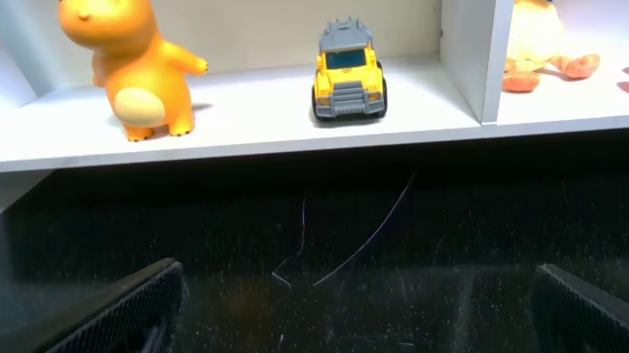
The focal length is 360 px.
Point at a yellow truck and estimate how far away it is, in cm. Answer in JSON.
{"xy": [348, 70], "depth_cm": 29.9}
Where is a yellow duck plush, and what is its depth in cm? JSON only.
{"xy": [539, 42], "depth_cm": 33.8}
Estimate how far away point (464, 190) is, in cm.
37.4
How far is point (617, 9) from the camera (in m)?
0.38
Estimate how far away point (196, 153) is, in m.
0.31
